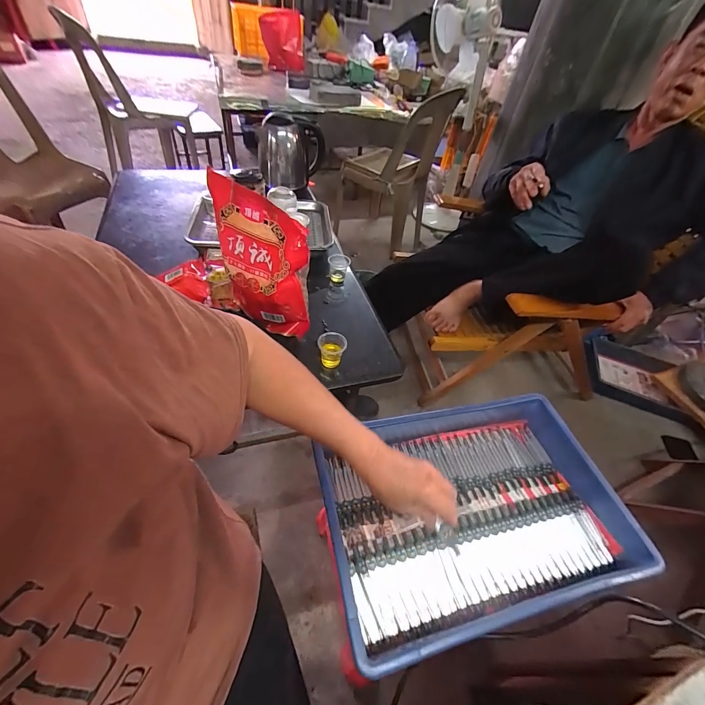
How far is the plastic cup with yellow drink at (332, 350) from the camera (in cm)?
64.5
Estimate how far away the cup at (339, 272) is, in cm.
83.5
